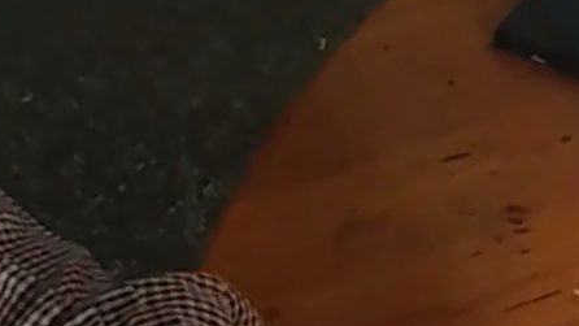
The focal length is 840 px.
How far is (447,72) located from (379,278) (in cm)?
19.8

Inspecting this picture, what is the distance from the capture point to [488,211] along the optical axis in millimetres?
520

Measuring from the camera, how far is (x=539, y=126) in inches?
22.71

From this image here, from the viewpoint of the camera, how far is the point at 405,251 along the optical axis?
50.0cm

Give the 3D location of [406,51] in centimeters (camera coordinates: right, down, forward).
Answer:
(8.8, -8.4, 63.9)

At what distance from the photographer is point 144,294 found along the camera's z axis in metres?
0.27

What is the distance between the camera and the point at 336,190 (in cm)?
53.1

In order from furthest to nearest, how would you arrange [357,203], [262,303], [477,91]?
[477,91]
[357,203]
[262,303]

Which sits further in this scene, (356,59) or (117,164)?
(117,164)

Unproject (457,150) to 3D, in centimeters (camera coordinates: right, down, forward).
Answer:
(10.9, -0.8, 55.6)

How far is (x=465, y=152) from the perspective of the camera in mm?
555

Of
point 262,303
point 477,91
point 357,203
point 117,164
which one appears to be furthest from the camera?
point 117,164

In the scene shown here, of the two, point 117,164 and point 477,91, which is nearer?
point 477,91

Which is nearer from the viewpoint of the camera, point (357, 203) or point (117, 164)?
point (357, 203)

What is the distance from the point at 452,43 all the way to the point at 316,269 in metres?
0.24

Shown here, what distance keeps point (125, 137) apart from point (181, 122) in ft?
0.50

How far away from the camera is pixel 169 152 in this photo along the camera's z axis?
1.71m

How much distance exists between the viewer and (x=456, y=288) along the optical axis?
48.6cm

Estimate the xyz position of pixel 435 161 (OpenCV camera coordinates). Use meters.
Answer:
(0.094, -0.001, 0.549)

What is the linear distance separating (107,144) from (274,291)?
1.27 meters

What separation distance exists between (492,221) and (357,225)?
0.267ft

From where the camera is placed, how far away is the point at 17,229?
31.9 cm

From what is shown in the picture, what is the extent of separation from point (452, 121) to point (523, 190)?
74mm
